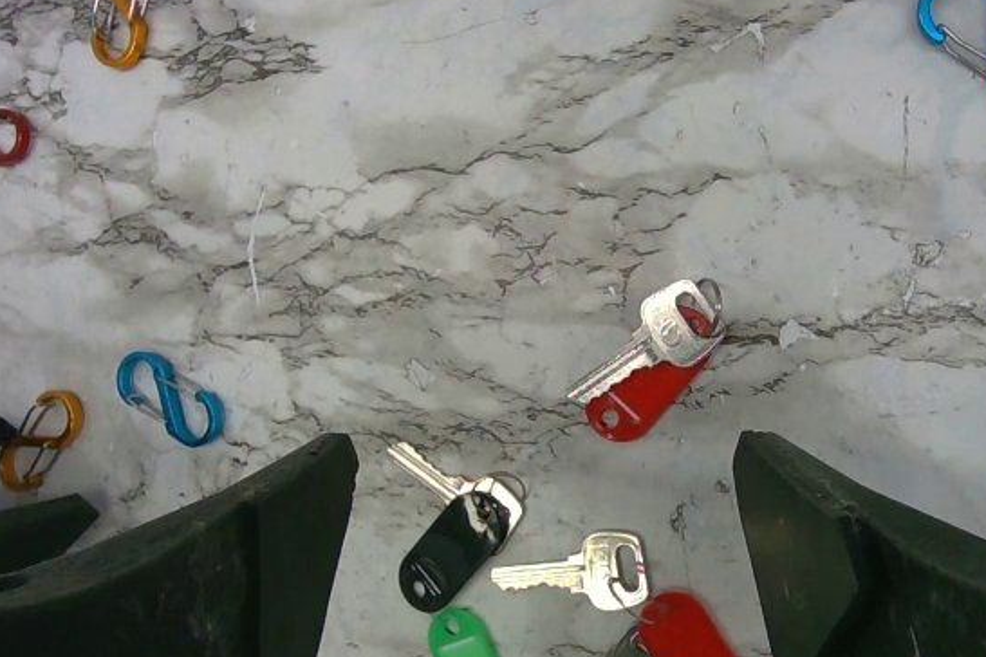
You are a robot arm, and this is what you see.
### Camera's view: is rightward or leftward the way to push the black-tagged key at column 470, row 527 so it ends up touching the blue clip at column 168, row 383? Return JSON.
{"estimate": "leftward"}

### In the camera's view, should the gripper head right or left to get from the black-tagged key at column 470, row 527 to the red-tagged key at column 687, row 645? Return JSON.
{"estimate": "right"}

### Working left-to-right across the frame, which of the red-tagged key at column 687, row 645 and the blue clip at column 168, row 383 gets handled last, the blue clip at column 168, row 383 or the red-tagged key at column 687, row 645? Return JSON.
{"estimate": "the red-tagged key"}

